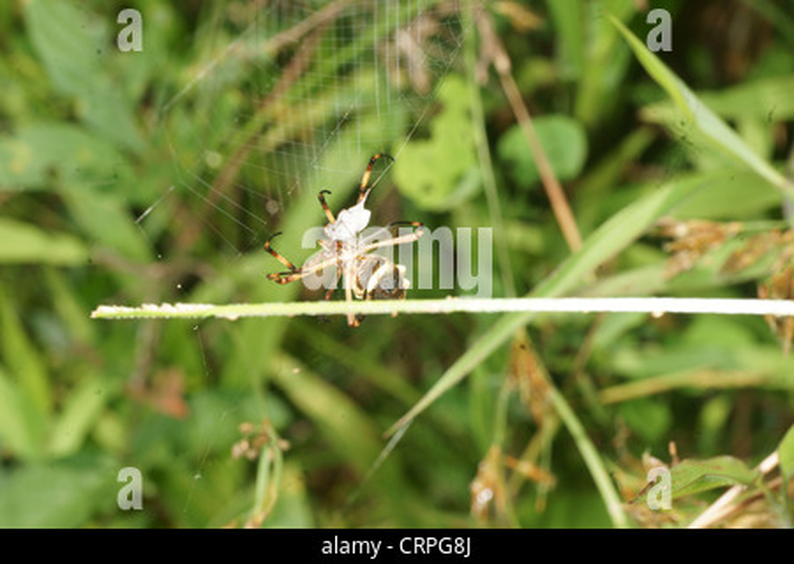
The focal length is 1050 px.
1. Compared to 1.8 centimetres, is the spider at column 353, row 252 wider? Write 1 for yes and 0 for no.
1
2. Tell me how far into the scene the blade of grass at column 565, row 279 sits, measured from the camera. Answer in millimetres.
Somewhere near 244 millimetres.
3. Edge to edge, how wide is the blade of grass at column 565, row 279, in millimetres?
6 millimetres
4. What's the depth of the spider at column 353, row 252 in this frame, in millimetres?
230 millimetres.
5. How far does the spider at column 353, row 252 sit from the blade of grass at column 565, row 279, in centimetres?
Just about 5.1 centimetres.
